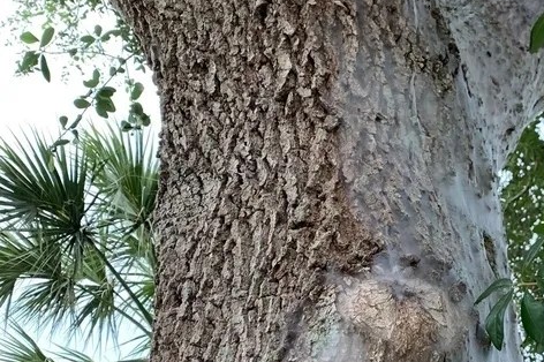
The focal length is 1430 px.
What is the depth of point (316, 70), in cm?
155.3
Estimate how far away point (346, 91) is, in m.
1.549
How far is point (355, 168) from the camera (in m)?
1.503
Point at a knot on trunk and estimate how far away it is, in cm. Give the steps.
Position in the image: (405, 319)
Opposite edges: (338, 298), (462, 339)
Size in pixels = sqrt((462 - 338)^2 + (339 - 298)^2) = 131 px
Real size ≈ 13.1 cm
Depth = focal length * real size / size in pixels = 1430 * 13.1 / 131 = 143.0 cm
